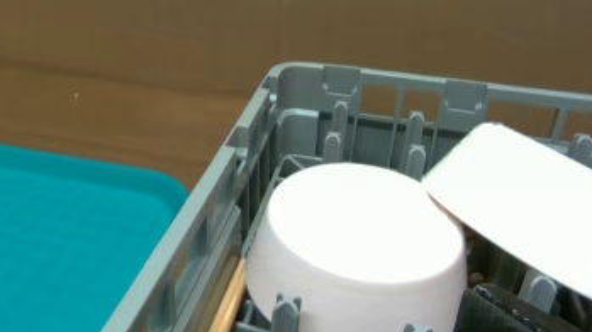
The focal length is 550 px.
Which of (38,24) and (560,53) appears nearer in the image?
(560,53)

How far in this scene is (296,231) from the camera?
0.278 meters

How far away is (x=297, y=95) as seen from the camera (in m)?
0.468

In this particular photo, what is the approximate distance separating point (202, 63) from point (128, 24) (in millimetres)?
104

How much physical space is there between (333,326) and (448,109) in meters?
0.247

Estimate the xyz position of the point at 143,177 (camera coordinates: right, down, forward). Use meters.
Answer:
(-0.128, 0.010, 0.451)

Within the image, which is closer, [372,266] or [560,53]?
[372,266]

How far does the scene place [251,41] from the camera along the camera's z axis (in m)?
0.617

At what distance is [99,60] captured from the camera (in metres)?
0.663

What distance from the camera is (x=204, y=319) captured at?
11.43 inches

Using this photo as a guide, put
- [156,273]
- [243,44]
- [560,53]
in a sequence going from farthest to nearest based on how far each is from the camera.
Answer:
[243,44]
[560,53]
[156,273]

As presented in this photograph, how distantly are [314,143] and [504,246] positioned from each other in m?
0.232

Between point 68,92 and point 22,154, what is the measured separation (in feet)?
0.603

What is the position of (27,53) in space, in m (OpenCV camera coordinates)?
(-0.356, -0.149, 0.677)

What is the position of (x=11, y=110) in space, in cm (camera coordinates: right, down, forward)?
(-31.6, -6.0, 56.7)

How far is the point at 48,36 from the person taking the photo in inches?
26.01

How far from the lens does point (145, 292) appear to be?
0.220 meters

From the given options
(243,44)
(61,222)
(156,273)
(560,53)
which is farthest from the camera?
(243,44)

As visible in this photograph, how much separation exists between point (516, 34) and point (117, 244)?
1.406 ft

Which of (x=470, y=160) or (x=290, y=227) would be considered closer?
(x=290, y=227)

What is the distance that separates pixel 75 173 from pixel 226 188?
7.96 inches

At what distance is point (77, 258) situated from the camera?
0.374 metres

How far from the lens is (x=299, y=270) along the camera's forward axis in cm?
26.7
